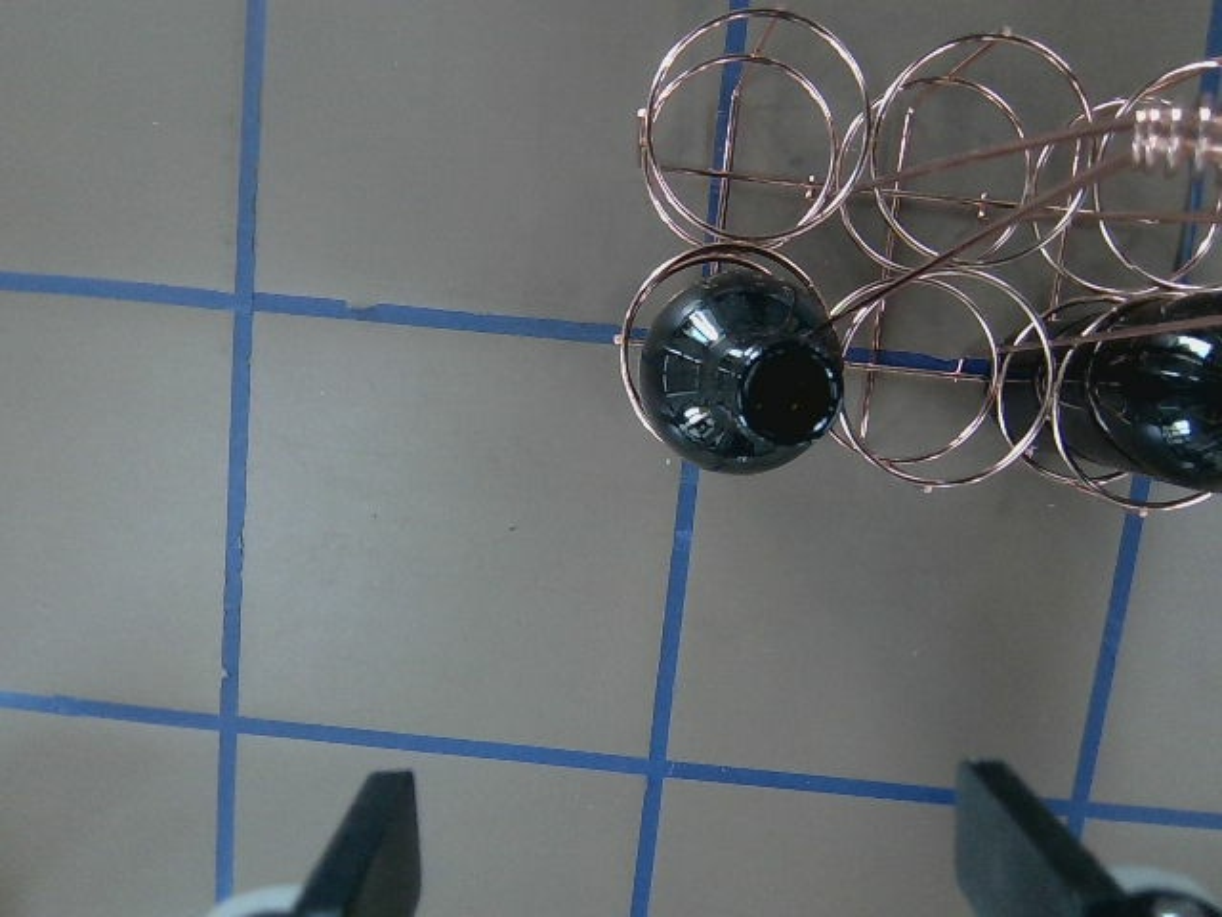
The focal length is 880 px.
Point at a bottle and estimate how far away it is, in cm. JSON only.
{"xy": [745, 377], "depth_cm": 21.3}
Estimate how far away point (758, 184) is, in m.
0.452
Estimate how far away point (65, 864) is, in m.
0.520
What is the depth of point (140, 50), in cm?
44.9
